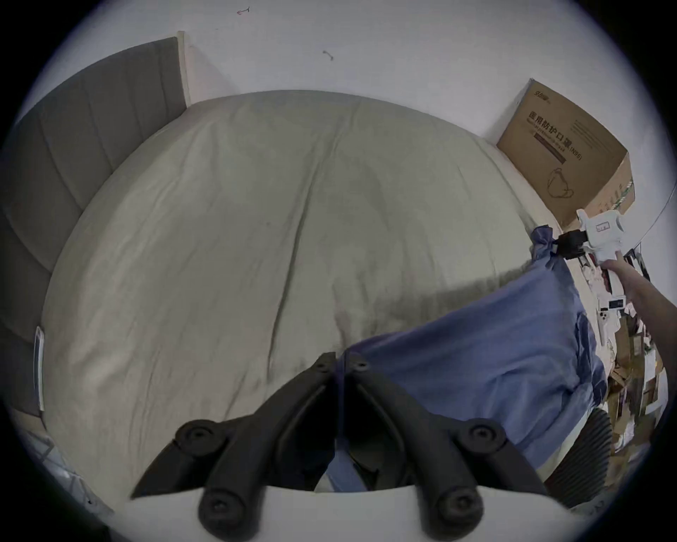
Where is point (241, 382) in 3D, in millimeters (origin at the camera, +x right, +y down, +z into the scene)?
(-77, 87, 130)

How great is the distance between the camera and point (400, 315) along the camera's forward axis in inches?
6.98

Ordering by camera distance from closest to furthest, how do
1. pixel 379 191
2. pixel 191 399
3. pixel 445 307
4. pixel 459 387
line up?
pixel 191 399 → pixel 459 387 → pixel 445 307 → pixel 379 191

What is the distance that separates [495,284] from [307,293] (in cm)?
24.0

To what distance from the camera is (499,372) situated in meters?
0.151

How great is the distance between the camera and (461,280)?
209 mm

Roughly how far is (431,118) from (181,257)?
0.923 m

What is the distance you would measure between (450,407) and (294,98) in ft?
2.644

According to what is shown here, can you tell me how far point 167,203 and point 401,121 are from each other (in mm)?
619

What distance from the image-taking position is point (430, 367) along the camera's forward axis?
15.0 cm

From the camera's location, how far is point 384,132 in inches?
15.48

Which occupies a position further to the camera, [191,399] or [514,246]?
[514,246]

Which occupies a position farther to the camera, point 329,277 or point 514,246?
point 514,246

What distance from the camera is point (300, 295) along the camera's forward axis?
0.571 feet

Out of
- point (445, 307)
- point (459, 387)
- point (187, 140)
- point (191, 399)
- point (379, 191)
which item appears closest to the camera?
point (191, 399)

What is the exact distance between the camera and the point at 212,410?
114 mm

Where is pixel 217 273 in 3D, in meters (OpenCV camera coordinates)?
(-0.117, 0.001, 0.172)

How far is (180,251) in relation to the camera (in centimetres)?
17.7

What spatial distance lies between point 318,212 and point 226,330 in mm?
159

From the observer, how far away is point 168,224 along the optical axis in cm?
19.0

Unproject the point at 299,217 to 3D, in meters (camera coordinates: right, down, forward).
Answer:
(-0.045, -0.061, 0.218)

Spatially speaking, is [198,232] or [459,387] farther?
[198,232]

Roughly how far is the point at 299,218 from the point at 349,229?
57 millimetres
